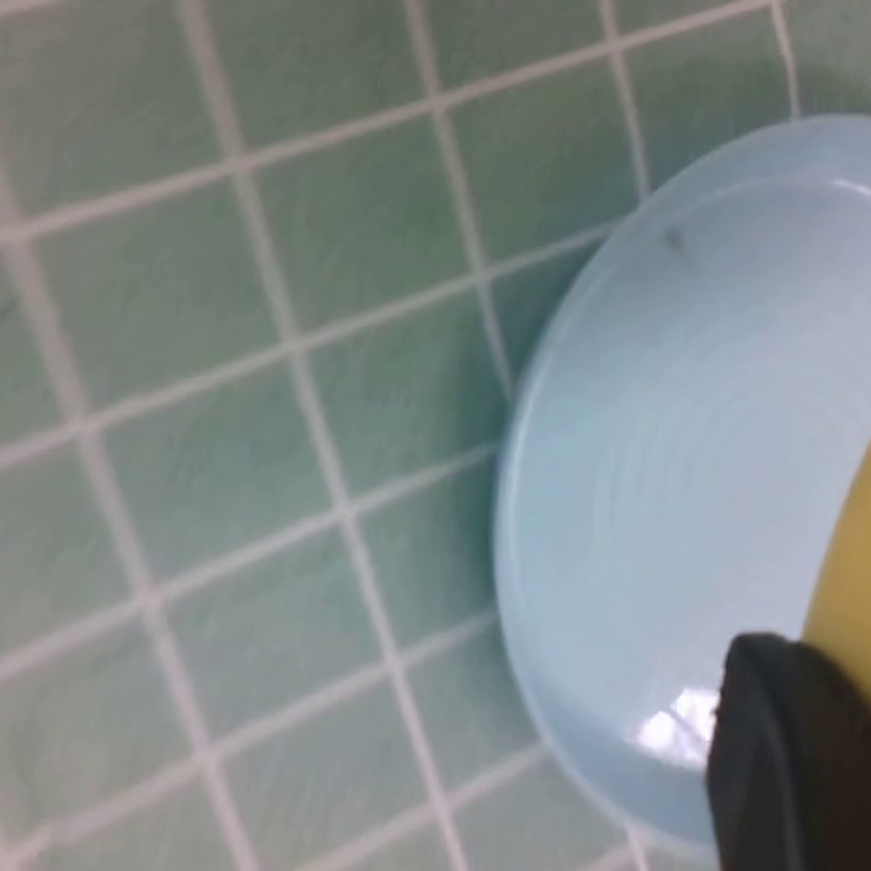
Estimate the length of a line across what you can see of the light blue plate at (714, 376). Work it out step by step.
Real size ≈ 15.3 cm
Edge pixels: (555, 754), (838, 119)
Apparent size = √((838 − 555)² + (754 − 119)²) = 695 px
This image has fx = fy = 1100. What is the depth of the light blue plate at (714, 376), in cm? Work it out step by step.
Distance from the camera = focal length × real size ÷ apparent size = 1100 × 15.3 ÷ 695 = 24.2 cm
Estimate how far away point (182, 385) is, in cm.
21.7
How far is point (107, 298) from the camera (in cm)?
21.0
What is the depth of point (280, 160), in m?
0.217
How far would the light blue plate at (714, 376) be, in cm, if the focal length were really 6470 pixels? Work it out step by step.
Distance from the camera = focal length × real size ÷ apparent size = 6470 × 15.3 ÷ 695 = 142.4 cm
